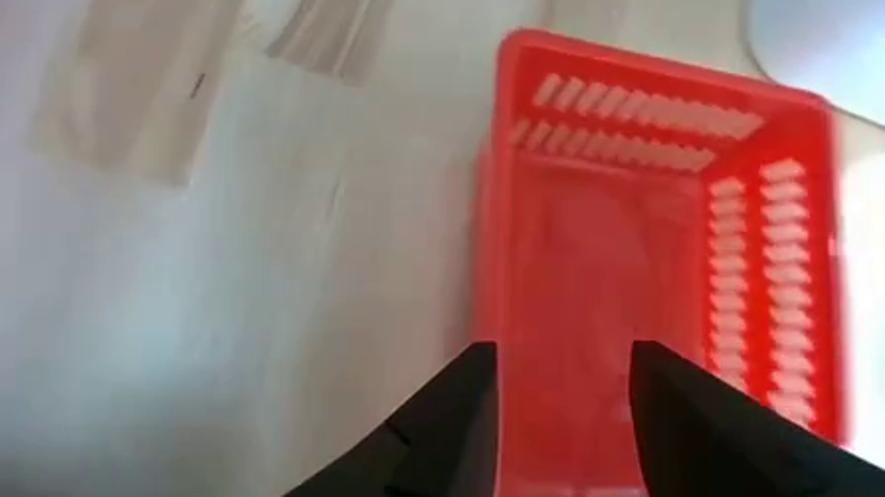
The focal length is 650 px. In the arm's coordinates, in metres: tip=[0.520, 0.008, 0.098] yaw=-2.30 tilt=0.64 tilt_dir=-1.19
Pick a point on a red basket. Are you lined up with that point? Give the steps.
Red basket: at (656, 175)
Going straight down, the gripper lands at: (455, 393)
Offset right in the picture ≈ 0.069 m
Offset up in the picture ≈ 0.077 m
Picture right, in the arm's axes = (cos(yaw), sin(yaw)) = (cos(-2.30), sin(-2.30)) = (-0.666, -0.746)
Picture up, in the arm's axes = (-sin(yaw), cos(yaw)) = (0.746, -0.666)
Move = offset right · picture right + offset up · picture up = 0.069 · (-0.666, -0.746) + 0.077 · (0.746, -0.666) = (0.011, -0.103) m
Target = tip + move = (0.520, 0.008) + (0.011, -0.103) = (0.531, -0.095) m
Length of the move = √(0.011² + (-0.103)²) = 0.104 m
Lined up (within 0.02 m)? 0.104 ≥ 0.02, so no
